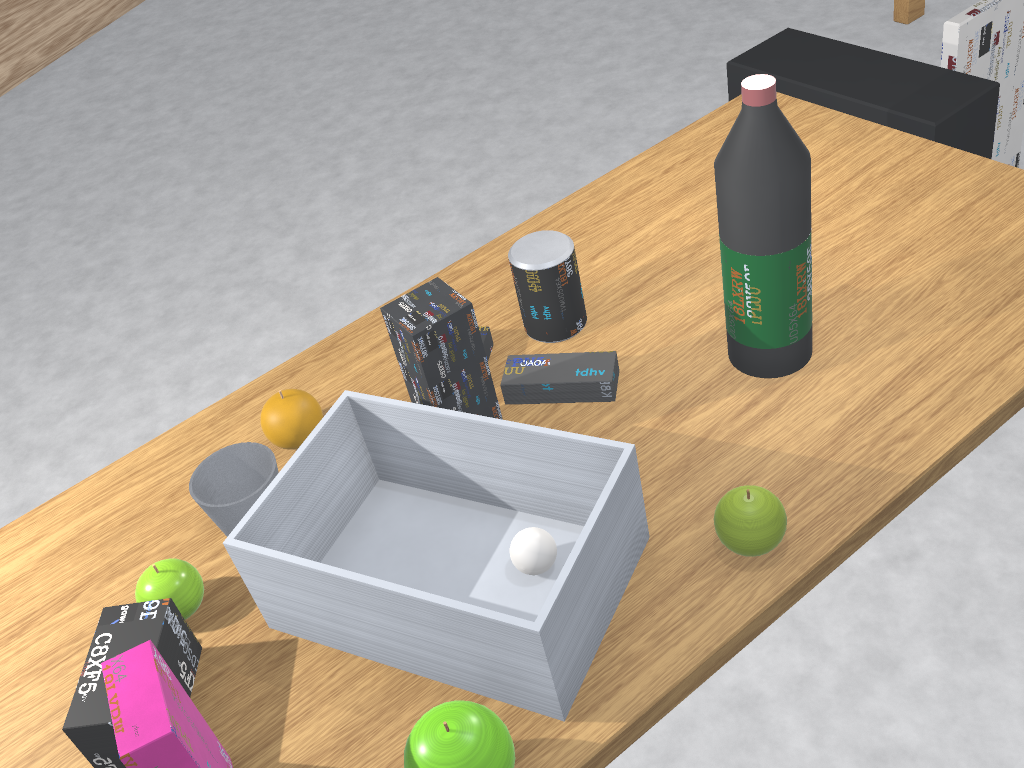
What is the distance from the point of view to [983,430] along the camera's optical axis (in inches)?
40.09

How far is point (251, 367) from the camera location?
8.108 feet

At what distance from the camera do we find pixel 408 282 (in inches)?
102.98

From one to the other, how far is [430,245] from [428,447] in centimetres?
175.2

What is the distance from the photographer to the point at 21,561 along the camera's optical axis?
1116mm

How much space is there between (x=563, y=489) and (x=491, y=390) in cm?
14.1

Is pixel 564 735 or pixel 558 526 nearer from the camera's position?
pixel 564 735

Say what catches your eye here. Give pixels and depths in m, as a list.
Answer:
- box [560,378]: 1.129 m
- ball [533,551]: 0.942 m

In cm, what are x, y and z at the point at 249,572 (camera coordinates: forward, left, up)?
(92.5, 22.7, -16.3)

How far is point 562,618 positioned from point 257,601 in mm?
303

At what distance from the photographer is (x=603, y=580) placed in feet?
2.909

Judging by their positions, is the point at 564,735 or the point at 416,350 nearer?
the point at 564,735

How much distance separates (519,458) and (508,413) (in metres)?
0.176

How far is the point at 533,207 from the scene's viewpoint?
2.771 metres

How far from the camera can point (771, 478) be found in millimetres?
1008

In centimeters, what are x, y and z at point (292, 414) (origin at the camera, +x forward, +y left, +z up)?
(112.9, 23.2, -3.2)

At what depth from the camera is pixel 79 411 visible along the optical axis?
8.097ft

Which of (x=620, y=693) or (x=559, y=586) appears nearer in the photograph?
(x=559, y=586)
